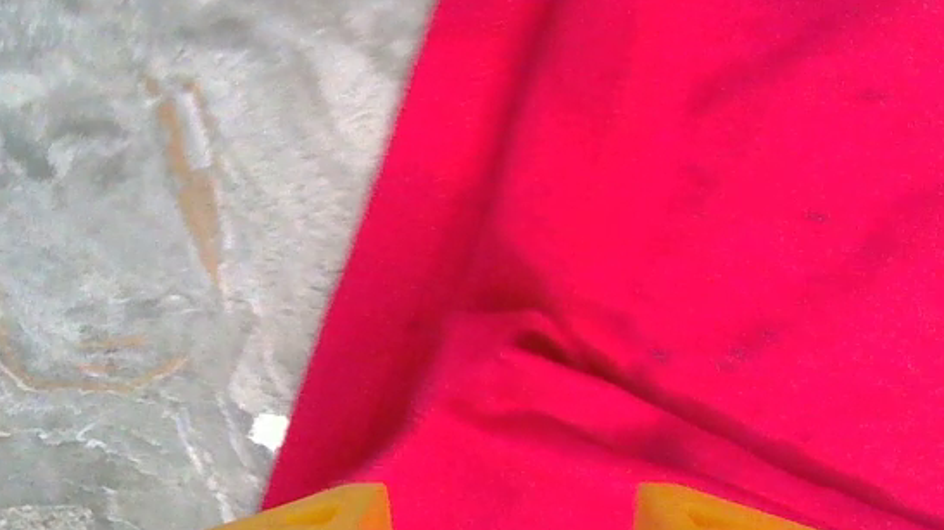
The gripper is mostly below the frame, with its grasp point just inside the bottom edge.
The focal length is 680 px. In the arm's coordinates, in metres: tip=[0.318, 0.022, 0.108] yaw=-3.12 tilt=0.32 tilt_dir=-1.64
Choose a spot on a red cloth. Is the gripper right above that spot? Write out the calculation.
Red cloth: pixel (706, 221)
Spot straight below the gripper: (501, 360)
Error right in the picture: about 0.053 m
Error up in the picture: about 0.036 m
Picture right, in the arm's axes = (cos(yaw), sin(yaw)) = (cos(-3.12), sin(-3.12)) = (-1.000, -0.022)
Picture up, in the arm's axes = (-sin(yaw), cos(yaw)) = (0.022, -1.000)
Move = error right * picture right + error up * picture up = 0.053 * (-1.000, -0.022) + 0.036 * (0.022, -1.000) = (-0.052, -0.037) m
Target = tip + move = (0.318, 0.022) + (-0.052, -0.037) = (0.266, -0.015) m
Length of the move = sqrt((-0.052)^2 + (-0.037)^2) = 0.064 m
Lined up (within 0.02 m)? 0.064 >= 0.02, so no
